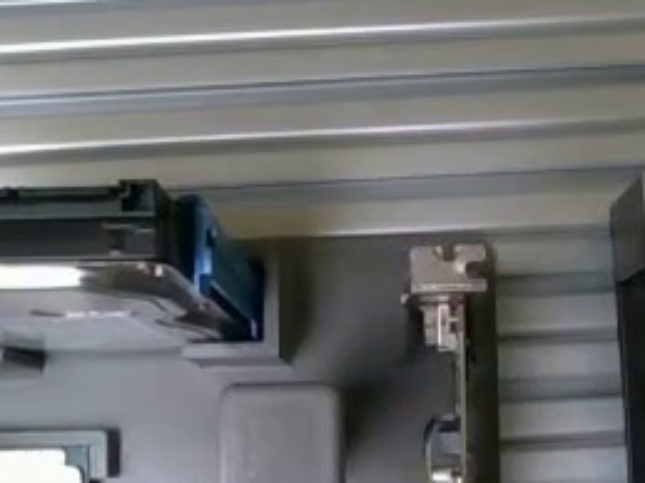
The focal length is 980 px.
Query: For this photo, is point 628,51 or point 197,235 closer to the camera?
Result: point 197,235
Query: Depth estimate for point 409,412, please. Report lengths in cm. No need to be exact. Digits only.
Result: 36
Query: Give the depth of point 638,327 relative to the camera. Report lengths in cm. No need to be exact. Digits only.
Result: 35
Query: What depth would a depth sensor at the camera report for point 494,479, in cm? No need to be exact. Digits only.
Result: 36
Query: Find the depth of point 23,300. Report lengths in cm. No need to be exact. Digits only.
Result: 24
Query: How far away from the viewer does point 379,227 sit, in cm? No need to be exact. Digits only.
Result: 38
